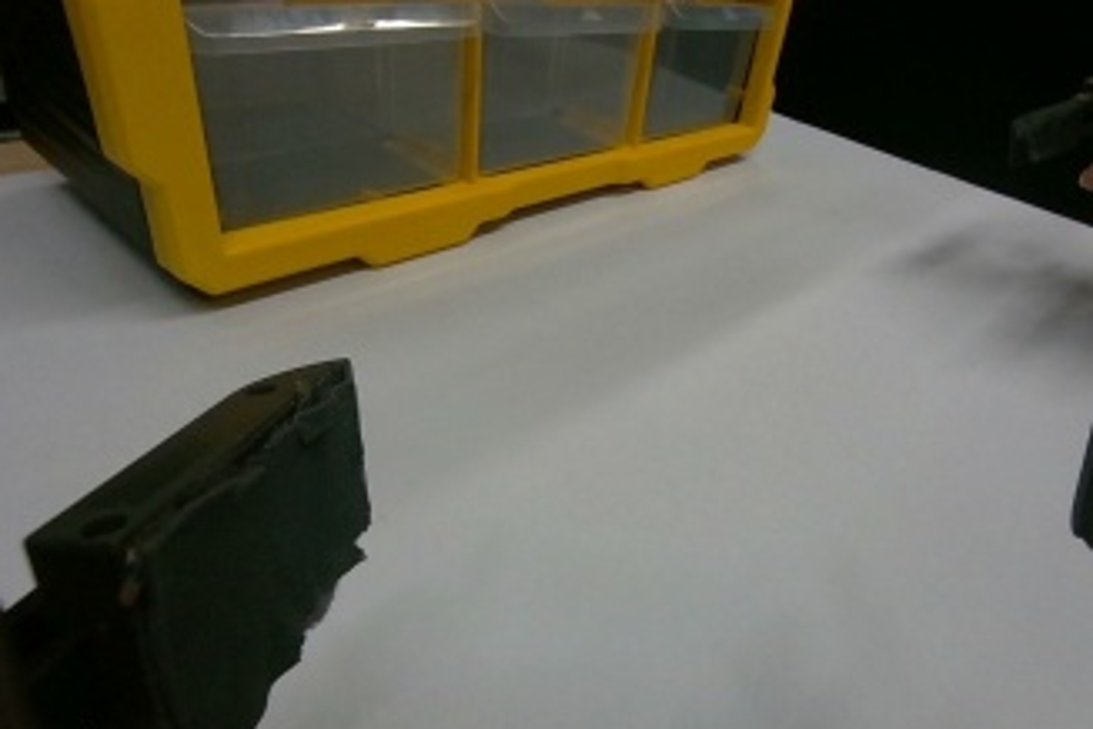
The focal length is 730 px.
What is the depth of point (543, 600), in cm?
19.3
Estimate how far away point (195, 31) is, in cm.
22.2
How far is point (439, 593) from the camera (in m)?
0.189
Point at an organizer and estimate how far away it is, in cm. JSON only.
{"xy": [335, 108], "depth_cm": 28.3}
